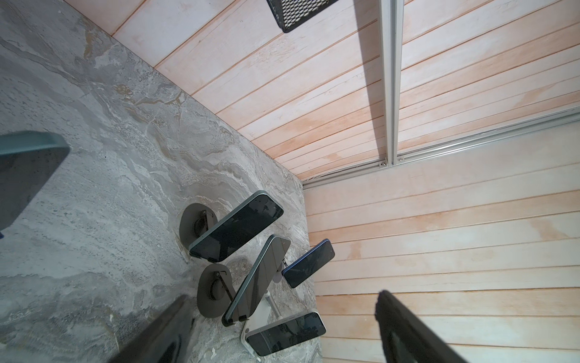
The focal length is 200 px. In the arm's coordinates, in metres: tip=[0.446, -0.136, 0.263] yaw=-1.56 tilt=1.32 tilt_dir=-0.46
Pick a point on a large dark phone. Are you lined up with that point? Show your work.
Large dark phone: pixel (254, 214)
Going straight down, the gripper lands at: (55, 319)
Offset right in the image ≈ 0.131 m
Offset up in the image ≈ 0.127 m
Image right, in the arm's axes = (cos(yaw), sin(yaw)) = (cos(-1.56), sin(-1.56)) = (0.011, -1.000)
Image up, in the arm's axes = (-sin(yaw), cos(yaw)) = (1.000, 0.011)
Move = offset right * image right + offset up * image up = 0.131 * (0.011, -1.000) + 0.127 * (1.000, 0.011) = (0.128, -0.130) m
New position = tip + move = (0.446, -0.136) + (0.128, -0.130) = (0.574, -0.266) m
Distance to move = sqrt(0.128^2 + (-0.130)^2) = 0.182 m
Lined up (within 0.02 m)? 0.182 >= 0.02, so no
